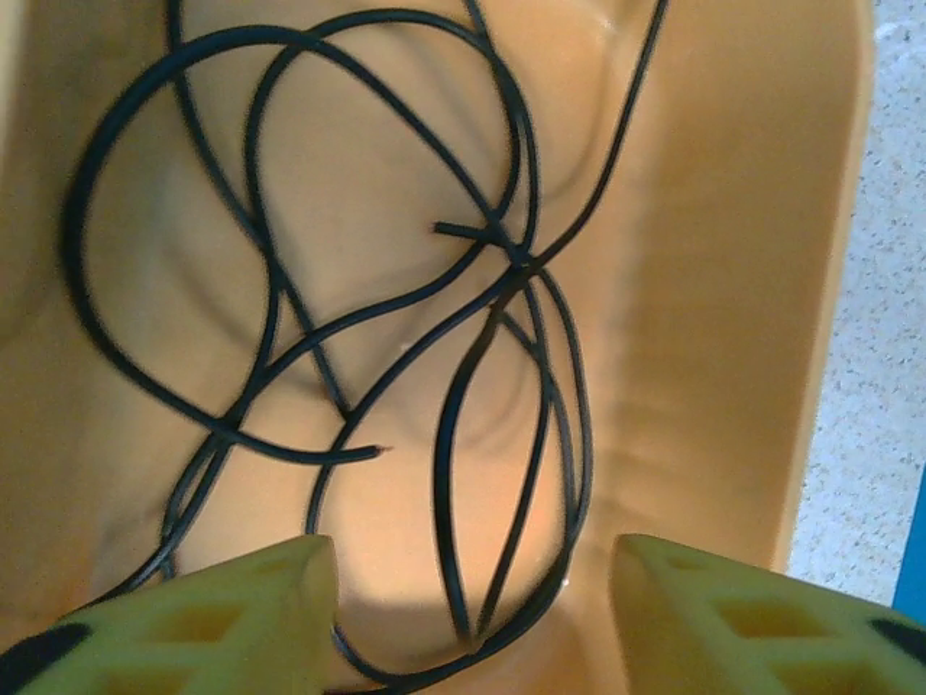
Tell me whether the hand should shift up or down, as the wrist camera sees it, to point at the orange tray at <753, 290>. That's a move up.
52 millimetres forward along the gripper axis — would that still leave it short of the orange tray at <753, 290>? yes
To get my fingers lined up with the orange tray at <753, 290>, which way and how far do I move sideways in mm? I'd say 73 millimetres to the right.
